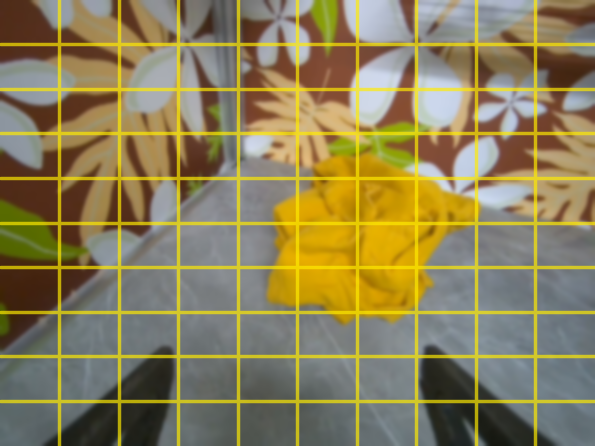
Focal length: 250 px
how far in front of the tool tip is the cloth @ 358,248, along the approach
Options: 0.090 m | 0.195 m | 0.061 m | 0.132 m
0.132 m
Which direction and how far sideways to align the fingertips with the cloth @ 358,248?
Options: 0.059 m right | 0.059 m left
0.059 m right
